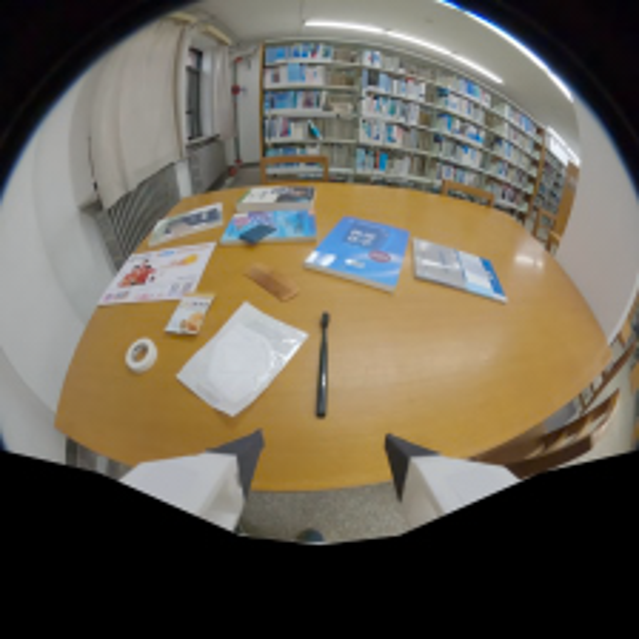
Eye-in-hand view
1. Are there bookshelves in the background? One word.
Yes
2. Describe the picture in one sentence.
A gripper faces a wooden table holding books, a toothbrush, a comb, a roll of tape and other small items, in a room lined with full bookshelves.
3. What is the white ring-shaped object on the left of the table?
It is a roll of white tape.
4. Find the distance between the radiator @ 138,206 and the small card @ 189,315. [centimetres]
176.2 centimeters
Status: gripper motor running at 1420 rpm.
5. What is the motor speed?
The gripper motor is running at 1420 rpm.
